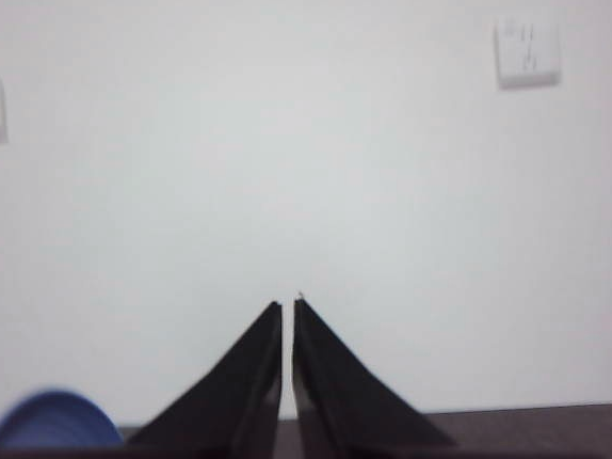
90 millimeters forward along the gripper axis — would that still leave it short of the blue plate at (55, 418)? Yes
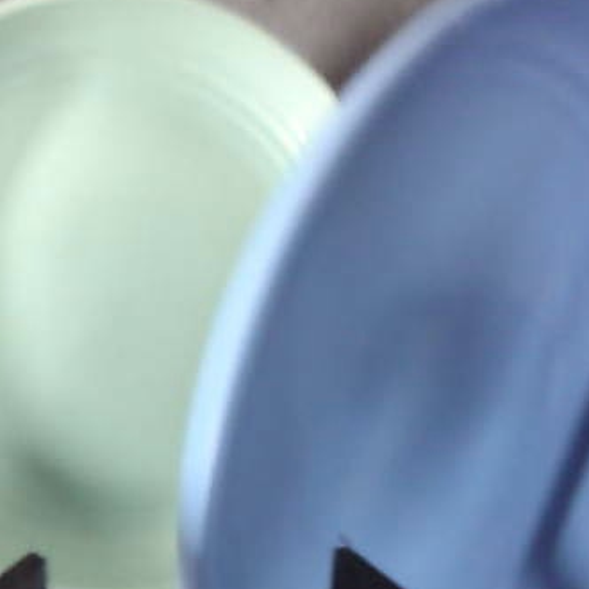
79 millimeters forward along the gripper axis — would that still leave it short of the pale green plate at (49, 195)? Yes
